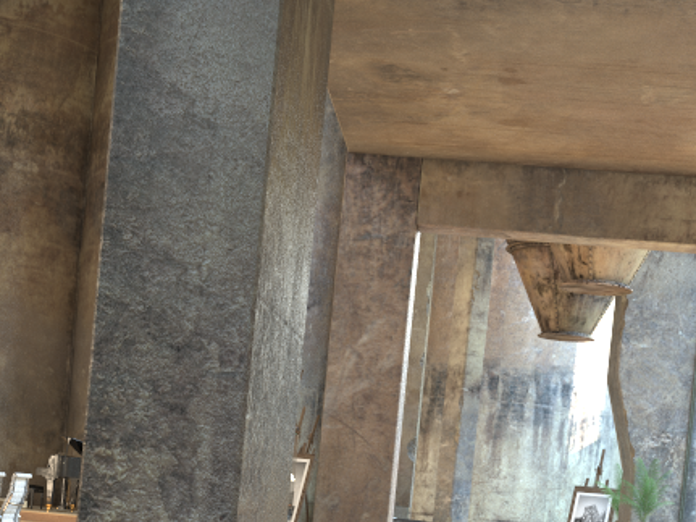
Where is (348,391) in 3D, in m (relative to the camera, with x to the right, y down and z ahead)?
(0.00, 1.05, 11.57)

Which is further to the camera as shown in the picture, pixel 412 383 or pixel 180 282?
pixel 412 383

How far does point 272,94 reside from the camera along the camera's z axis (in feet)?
13.2

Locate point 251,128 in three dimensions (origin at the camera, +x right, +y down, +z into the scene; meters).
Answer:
(-0.26, -0.35, 4.00)

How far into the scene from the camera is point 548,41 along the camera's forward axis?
875cm

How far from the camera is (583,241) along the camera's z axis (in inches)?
464

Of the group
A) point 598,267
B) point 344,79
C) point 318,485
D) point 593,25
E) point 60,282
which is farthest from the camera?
point 60,282

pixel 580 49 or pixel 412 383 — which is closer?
pixel 580 49

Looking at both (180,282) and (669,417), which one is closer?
(180,282)

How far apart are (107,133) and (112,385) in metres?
23.5

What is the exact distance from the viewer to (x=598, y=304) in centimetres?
2061

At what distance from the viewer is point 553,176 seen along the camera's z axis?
38.4 feet

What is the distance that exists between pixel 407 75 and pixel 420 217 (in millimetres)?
2254

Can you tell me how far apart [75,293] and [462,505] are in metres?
12.4

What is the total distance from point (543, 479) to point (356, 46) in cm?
1662

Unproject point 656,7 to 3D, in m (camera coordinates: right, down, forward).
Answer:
(1.64, -1.31, 8.04)

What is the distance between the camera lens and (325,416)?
11548 mm

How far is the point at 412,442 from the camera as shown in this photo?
18382 millimetres

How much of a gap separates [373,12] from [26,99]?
19446mm

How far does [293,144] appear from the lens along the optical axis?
4.42m

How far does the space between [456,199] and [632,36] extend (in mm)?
3395

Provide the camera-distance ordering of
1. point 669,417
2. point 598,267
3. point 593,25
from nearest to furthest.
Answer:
point 593,25, point 598,267, point 669,417

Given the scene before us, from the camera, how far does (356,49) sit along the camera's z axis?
30.3ft
